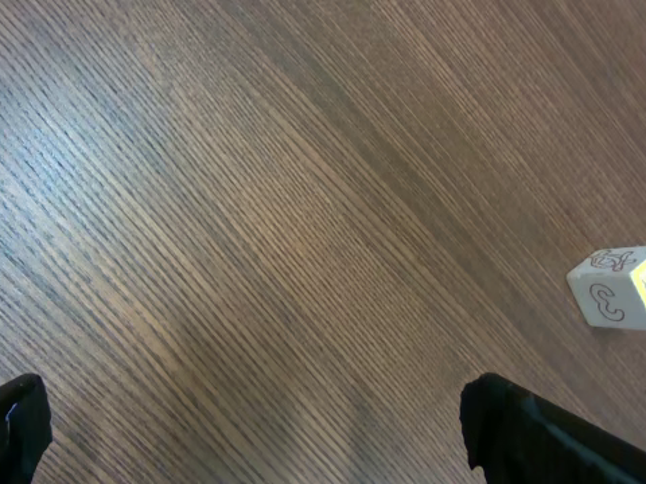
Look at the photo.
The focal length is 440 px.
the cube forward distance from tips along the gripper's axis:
97 mm.
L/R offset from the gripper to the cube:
Right by 164 mm.
